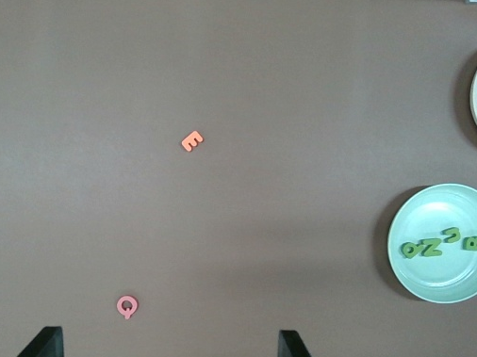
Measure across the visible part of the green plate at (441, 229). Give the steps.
Physical span ≈ 19.6 cm
Edge pixels: (440, 185), (440, 302)
Span in pixels = 302 − 185 = 117 px
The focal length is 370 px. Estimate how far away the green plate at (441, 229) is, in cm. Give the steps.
Distance = focal length × physical span ÷ span in pixels = 370 × 19.6 ÷ 117 = 62.0 cm
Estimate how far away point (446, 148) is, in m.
0.612
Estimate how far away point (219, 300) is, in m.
0.613
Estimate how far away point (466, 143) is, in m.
0.613
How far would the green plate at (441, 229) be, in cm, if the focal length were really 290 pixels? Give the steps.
Distance = focal length × physical span ÷ span in pixels = 290 × 19.6 ÷ 117 = 48.6 cm
